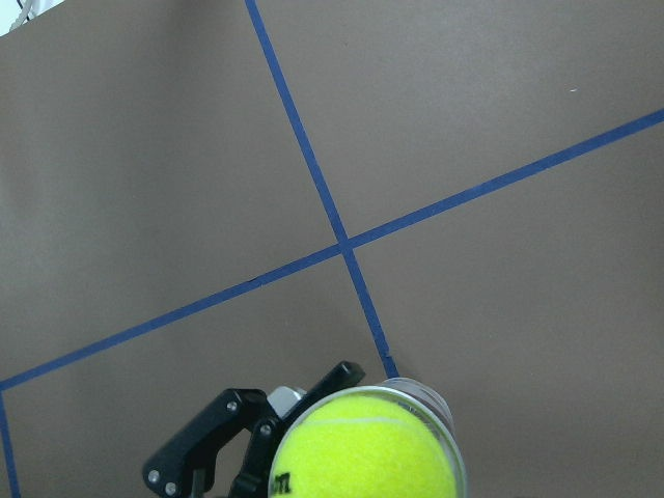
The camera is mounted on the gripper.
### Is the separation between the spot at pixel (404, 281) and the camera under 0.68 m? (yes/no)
Yes.

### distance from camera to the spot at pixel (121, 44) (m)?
0.532 m.

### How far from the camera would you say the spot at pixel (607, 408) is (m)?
0.372 m.

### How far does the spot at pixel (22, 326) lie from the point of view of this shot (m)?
0.509 m.

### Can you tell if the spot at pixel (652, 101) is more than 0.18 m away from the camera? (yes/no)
Yes.

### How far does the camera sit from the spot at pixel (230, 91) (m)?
0.491 m.

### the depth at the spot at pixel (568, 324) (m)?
0.387 m.

